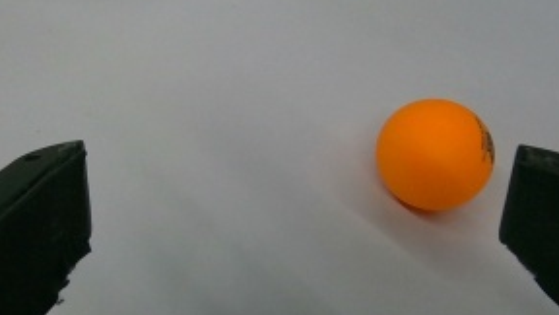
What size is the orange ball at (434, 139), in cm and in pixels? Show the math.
True span ≈ 4.0 cm
Edges: (434, 100), (434, 212)
Apparent span = 212 − 100 = 112 px
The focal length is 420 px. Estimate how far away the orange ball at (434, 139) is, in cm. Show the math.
Depth = focal length × true span / apparent span = 420 × 4.0 / 112 = 15.0 cm
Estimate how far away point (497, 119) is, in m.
0.189
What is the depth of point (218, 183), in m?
0.171
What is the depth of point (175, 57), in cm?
22.0
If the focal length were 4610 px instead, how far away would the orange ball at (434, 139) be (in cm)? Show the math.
Depth = focal length × true span / apparent span = 4610 × 4.0 / 112 = 164.6 cm
